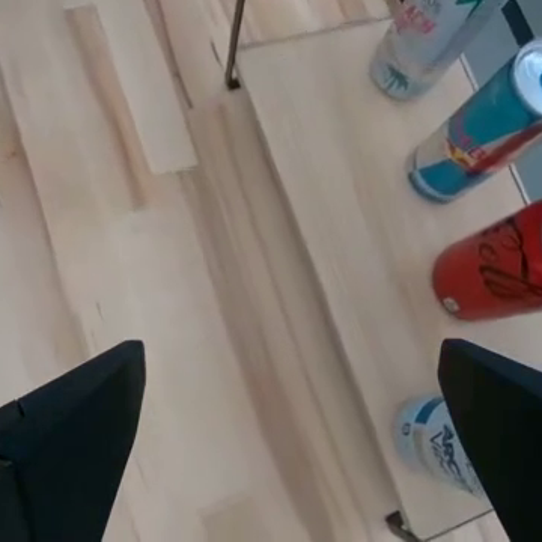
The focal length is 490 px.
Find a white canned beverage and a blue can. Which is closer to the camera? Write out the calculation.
White canned beverage: pixel (434, 27), depth ≈ 33.2 cm
Blue can: pixel (535, 98), depth ≈ 27.2 cm
Depths: 27.2 < 33.2
Answer: blue can
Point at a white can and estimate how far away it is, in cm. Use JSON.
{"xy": [431, 452], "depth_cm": 30.2}
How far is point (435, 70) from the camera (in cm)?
37.2
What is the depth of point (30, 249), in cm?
38.8
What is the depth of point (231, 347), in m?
0.396
